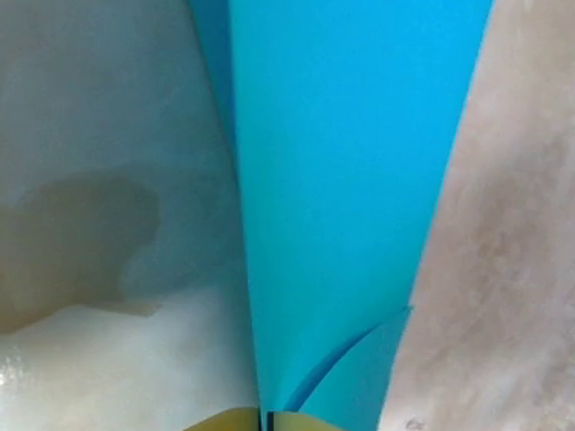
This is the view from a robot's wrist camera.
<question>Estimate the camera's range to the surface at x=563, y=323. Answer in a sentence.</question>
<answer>The surface at x=563, y=323 sits about 304 mm away.</answer>
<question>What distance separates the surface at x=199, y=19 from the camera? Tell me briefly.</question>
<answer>About 98 mm.</answer>
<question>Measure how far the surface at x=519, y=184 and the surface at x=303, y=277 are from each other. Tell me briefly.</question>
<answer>Best guess: 112 mm.</answer>
